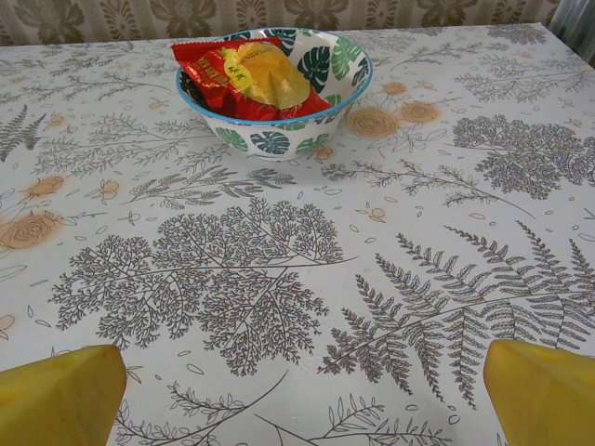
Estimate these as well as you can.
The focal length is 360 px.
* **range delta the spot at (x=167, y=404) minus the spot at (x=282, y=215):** -3 inches.
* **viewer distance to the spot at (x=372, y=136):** 11 inches.
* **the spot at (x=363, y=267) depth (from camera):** 8 inches.
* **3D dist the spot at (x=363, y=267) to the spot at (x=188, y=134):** 7 inches.
